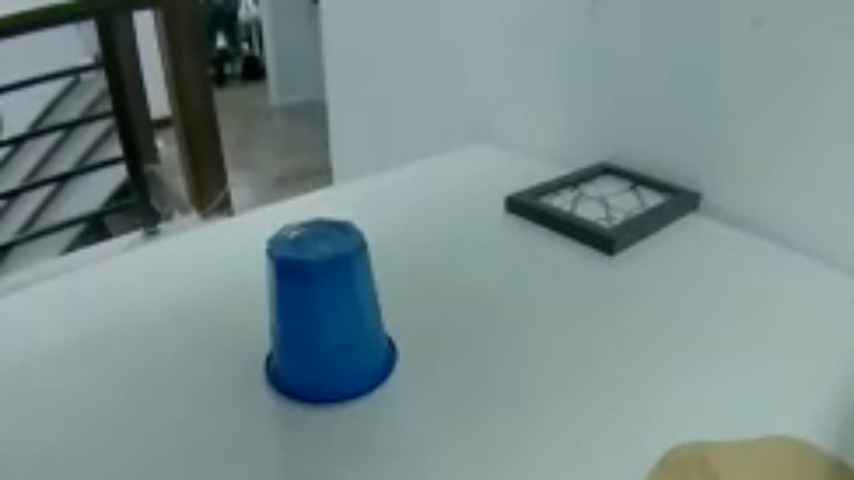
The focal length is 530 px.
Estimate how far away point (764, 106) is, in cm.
36.7
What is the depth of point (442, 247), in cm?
41.1
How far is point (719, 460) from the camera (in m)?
0.210
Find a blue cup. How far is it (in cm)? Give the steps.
Pixel: (330, 345)
Opposite edges: (332, 222), (332, 401)
Size in pixels = 401 - 222 = 179 px
True size ≈ 9.1 cm
Depth = focal length · true size / size in pixels = 530 · 9.1 / 179 = 26.9 cm
